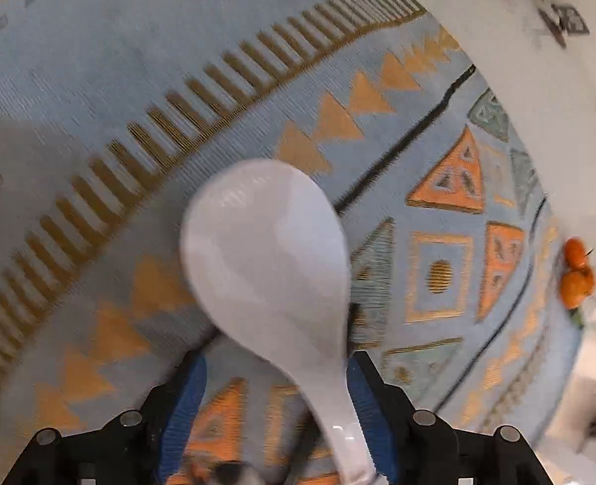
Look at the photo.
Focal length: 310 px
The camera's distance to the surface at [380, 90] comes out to 137 millimeters.
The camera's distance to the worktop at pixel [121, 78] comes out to 99 millimeters.
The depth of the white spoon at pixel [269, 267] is 114 millimeters.
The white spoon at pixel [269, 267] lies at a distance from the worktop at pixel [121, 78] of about 102 millimeters.
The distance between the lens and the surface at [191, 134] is 108 millimeters.
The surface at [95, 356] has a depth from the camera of 93 millimeters.
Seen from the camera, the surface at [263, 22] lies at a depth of 120 millimeters.
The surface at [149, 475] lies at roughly 52 millimeters from the camera.
